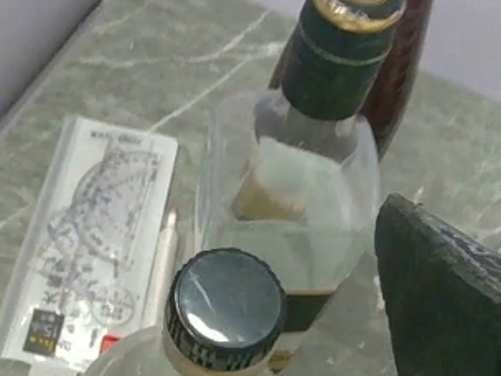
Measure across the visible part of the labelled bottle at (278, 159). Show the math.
Actual size ~ 6.8 cm
Endpoints: (205, 147), (379, 176)
Size in the image = sqrt((379 - 205)**2 + (176 - 147)**2) = 176 px
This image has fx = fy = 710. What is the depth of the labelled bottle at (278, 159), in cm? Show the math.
Distance = focal length * actual size / size in the image = 710 * 6.8 / 176 = 27.4 cm
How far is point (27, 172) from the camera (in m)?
0.477
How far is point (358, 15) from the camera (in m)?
0.202
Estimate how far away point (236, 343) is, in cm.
16.2
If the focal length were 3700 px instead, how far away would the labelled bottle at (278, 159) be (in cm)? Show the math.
Distance = focal length * actual size / size in the image = 3700 * 6.8 / 176 = 143.0 cm
